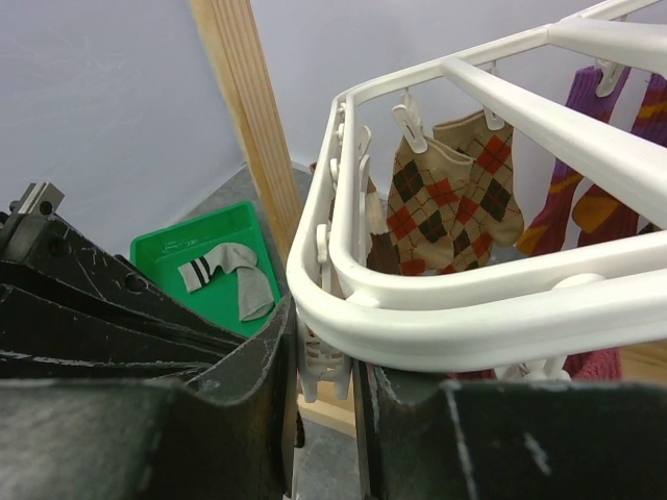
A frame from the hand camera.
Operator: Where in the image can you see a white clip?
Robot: 325,365
